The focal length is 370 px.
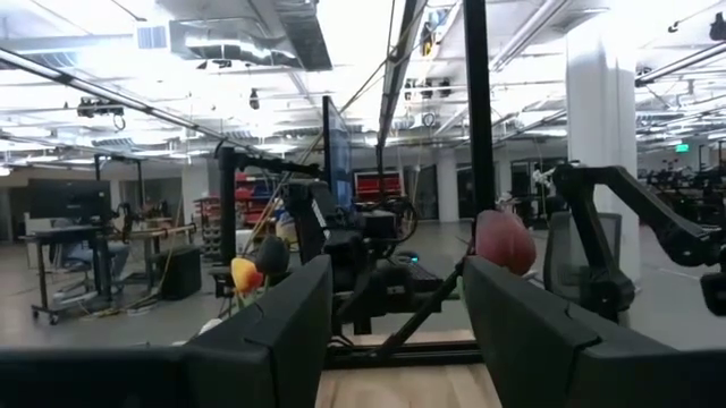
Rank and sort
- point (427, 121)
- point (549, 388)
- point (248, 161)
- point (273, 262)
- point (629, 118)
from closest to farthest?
point (549, 388)
point (273, 262)
point (248, 161)
point (629, 118)
point (427, 121)

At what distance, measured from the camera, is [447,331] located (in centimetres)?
91.6

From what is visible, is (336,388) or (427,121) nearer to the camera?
(336,388)

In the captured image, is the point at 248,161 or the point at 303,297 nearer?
the point at 303,297

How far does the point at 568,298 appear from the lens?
2.44m

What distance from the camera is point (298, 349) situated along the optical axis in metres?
0.07

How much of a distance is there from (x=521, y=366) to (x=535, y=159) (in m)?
5.37

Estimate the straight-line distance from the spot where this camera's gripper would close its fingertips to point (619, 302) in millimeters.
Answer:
815

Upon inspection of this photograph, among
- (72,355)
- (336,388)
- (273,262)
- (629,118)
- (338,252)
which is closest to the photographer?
(72,355)

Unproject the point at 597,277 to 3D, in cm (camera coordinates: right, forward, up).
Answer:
(48.0, 75.6, -14.4)

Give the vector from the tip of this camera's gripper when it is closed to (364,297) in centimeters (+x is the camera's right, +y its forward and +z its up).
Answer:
(-1.2, 38.5, -10.2)

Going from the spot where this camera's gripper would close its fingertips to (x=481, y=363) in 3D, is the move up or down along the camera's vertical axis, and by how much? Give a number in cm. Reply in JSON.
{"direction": "down", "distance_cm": 31.5}

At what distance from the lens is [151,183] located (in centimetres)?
471.5

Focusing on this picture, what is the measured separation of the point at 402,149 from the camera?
187.28 inches

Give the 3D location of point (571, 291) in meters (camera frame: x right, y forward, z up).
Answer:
(1.454, 2.588, -0.598)

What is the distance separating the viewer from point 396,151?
187.92 inches

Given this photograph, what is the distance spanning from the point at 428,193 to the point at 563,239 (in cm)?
230.1

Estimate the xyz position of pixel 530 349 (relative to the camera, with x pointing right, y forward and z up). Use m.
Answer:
(0.032, 0.071, -0.027)

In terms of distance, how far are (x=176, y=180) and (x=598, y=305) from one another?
199.03 inches

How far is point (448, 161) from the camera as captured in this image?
485.7 centimetres

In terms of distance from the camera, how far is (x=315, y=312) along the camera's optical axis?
0.08 meters

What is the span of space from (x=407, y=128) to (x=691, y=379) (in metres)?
4.83

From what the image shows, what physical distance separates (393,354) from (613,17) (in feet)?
11.99

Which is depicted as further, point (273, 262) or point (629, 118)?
point (629, 118)

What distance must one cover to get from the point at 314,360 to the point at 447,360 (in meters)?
0.79

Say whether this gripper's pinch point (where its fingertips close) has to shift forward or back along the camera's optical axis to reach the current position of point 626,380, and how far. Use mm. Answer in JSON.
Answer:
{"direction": "back", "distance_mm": 61}

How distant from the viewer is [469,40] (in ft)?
2.09
